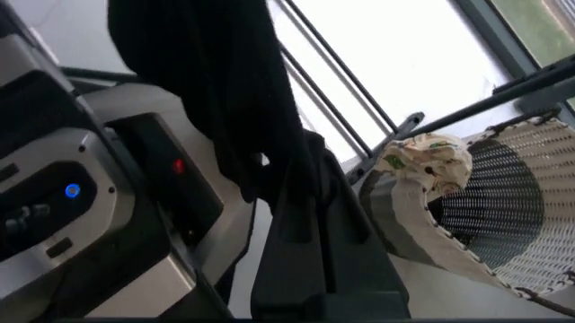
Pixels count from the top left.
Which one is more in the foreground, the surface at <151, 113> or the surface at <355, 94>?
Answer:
surface at <151, 113>
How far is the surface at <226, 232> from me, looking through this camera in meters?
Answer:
0.612
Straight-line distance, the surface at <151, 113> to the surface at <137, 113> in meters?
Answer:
0.026
